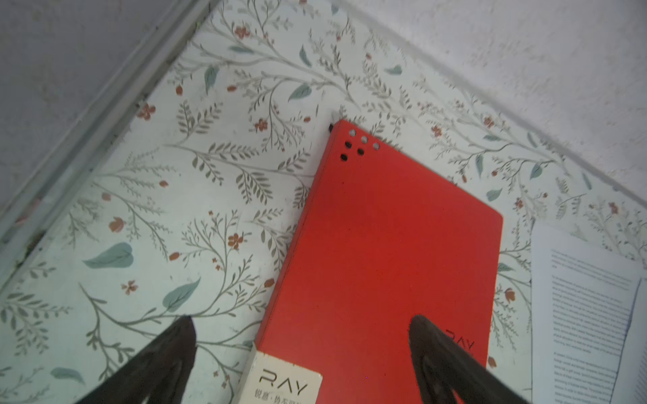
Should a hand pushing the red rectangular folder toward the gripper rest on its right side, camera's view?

yes

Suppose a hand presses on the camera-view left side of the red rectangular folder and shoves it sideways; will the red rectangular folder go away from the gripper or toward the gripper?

away from the gripper

